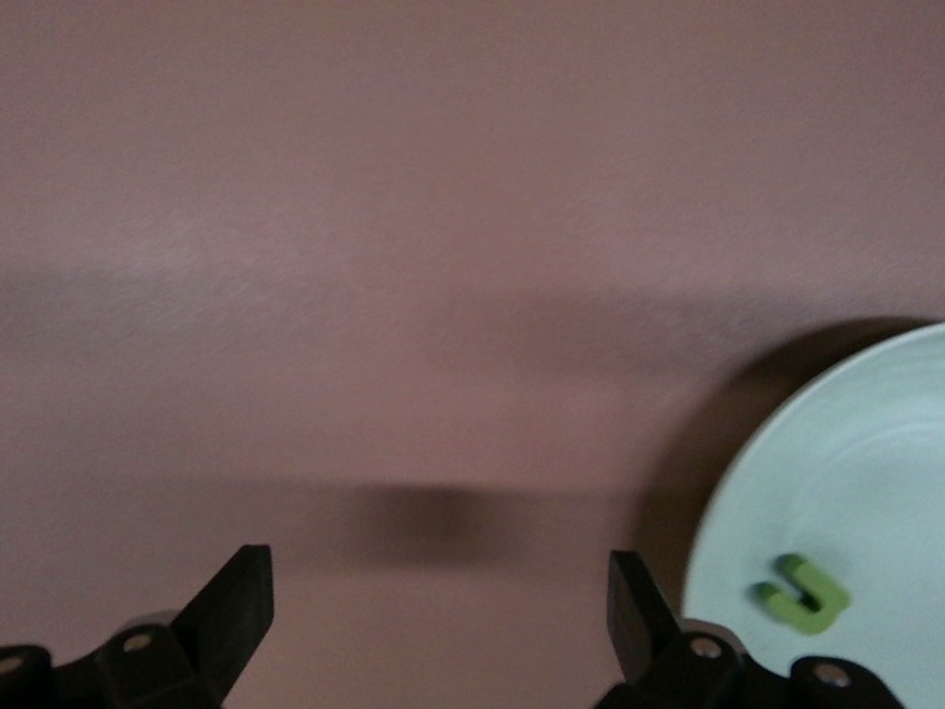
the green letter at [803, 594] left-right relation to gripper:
right
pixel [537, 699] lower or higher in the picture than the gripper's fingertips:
lower
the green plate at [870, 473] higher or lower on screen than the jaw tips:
higher
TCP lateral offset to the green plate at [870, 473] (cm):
right by 15.3
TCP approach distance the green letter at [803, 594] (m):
0.042
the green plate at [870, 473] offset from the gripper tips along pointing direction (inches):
1.7
